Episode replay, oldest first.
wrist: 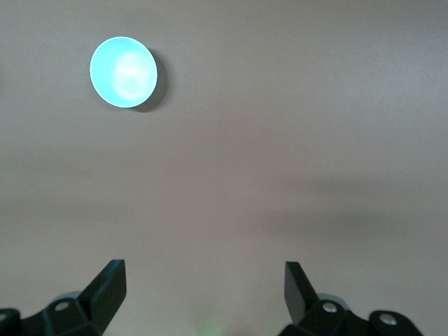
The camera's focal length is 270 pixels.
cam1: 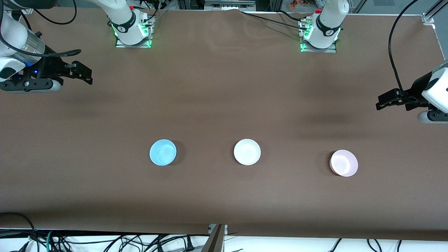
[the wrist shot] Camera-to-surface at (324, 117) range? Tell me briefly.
Somewhere near 527 millimetres.
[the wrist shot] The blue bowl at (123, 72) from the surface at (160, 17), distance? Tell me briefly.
Close to 123 millimetres.
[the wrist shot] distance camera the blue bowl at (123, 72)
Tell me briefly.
Roughly 514 millimetres from the viewpoint.
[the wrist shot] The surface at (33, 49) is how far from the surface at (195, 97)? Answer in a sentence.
I'd say 321 millimetres.
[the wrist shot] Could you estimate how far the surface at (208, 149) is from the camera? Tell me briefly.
Maybe 546 millimetres.
